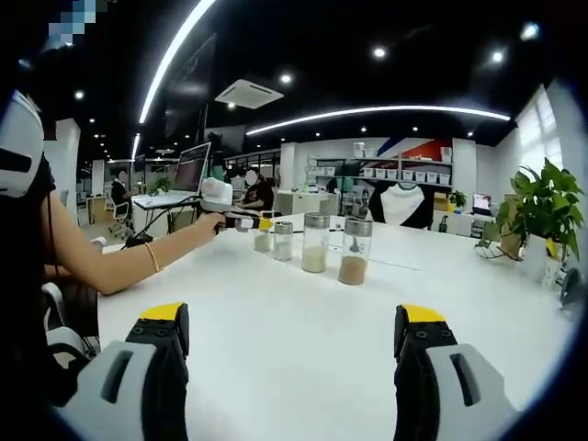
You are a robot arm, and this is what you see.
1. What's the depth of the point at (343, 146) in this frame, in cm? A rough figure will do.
531 centimetres, roughly.
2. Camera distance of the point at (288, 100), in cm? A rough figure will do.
About 355 centimetres from the camera.
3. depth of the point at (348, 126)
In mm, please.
The camera is 4997 millimetres from the point at (348, 126).
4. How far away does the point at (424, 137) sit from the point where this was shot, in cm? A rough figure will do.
The point at (424, 137) sits about 387 centimetres away.
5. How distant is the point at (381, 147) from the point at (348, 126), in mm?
~1132 millimetres
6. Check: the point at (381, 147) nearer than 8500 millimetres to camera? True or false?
True
